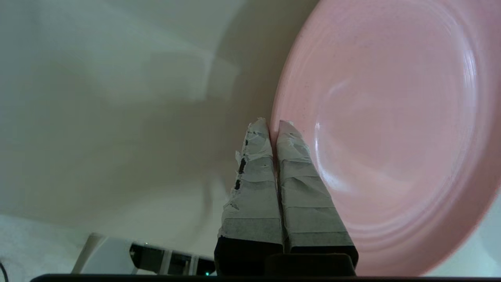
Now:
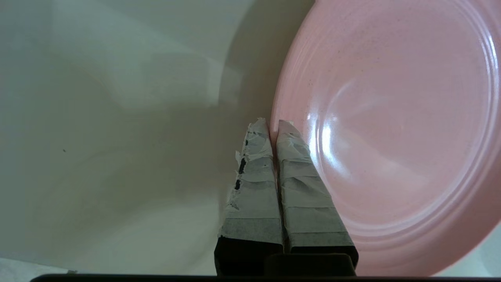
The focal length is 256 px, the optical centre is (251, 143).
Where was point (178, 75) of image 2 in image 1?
[195, 48]
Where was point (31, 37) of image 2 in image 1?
[64, 11]
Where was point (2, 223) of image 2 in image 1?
[38, 186]
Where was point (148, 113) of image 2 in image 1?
[167, 84]
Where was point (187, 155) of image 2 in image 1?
[202, 124]
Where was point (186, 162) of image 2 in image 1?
[202, 131]
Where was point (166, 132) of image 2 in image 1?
[184, 102]
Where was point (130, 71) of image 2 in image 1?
[151, 44]
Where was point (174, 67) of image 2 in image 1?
[191, 41]
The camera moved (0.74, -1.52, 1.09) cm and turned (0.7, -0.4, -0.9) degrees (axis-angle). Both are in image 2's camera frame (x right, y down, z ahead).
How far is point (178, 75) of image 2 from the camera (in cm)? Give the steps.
Match in image 1: (195, 48)
Lens distortion: small
Corrected for the turn = (195, 48) rotated by (-0.7, 0.4, 0.9) degrees = (199, 51)
Disparity in y = 51 - 75 = -24 px
Pixels from centre = 51 - 143 = -92 px
Depth = (focal length · move down - pixels from centre · move ahead) / disparity = (256 · (-1.52) - (-92) · 1.09) / (-24) = (-389.12 - (-100.28)) / (-24) = -288.84 / (-24) = 12.0 cm
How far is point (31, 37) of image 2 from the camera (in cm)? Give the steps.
Match in image 1: (64, 11)
Lens distortion: small
Corrected for the turn = (64, 11) rotated by (-0.7, 0.4, 0.9) degrees = (70, 13)
Disparity in x = 70 - 31 = 39 px
Pixels from centre = 70 - 251 = -181 px
Depth = (focal length · move right - pixels from centre · move ahead) / disparity = (256 · 0.74 - (-181) · 1.09) / 39 = (189.44 - (-197.29)) / 39 = 386.73 / 39 = 9.9 cm
